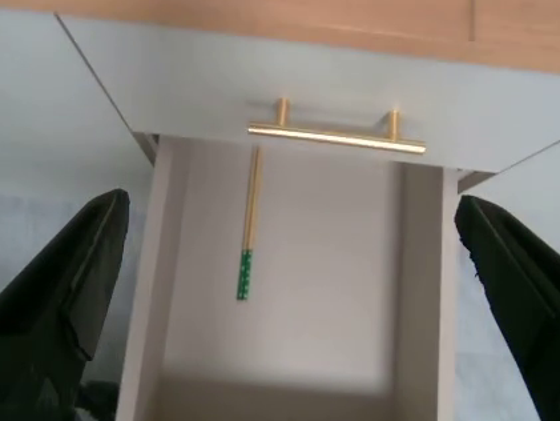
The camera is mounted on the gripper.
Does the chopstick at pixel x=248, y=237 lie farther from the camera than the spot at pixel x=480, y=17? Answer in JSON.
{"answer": true}
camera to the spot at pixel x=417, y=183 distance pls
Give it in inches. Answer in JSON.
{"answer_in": 22.8}
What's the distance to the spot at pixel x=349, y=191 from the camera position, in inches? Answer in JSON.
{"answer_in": 24.0}
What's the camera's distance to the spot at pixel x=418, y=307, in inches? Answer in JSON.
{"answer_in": 21.5}
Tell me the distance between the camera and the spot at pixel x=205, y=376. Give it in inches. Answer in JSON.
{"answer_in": 22.3}
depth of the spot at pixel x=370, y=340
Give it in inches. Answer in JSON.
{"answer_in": 22.8}
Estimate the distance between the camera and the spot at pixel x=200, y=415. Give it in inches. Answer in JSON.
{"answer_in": 22.2}
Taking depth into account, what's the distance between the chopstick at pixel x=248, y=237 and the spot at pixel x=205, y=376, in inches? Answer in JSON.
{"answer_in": 7.5}
